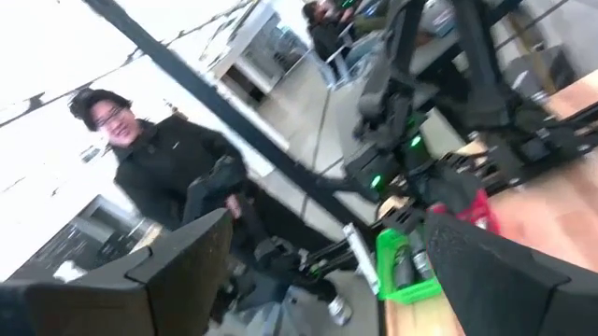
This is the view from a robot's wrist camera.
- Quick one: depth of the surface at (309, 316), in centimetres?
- About 197.3 cm from the camera.
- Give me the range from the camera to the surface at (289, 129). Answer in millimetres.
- Around 4979 mm.
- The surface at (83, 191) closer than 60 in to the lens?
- No
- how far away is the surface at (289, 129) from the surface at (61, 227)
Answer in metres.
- roughly 3.308 m
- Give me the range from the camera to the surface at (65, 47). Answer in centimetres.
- 267.9 cm.
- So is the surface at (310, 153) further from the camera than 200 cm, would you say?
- Yes
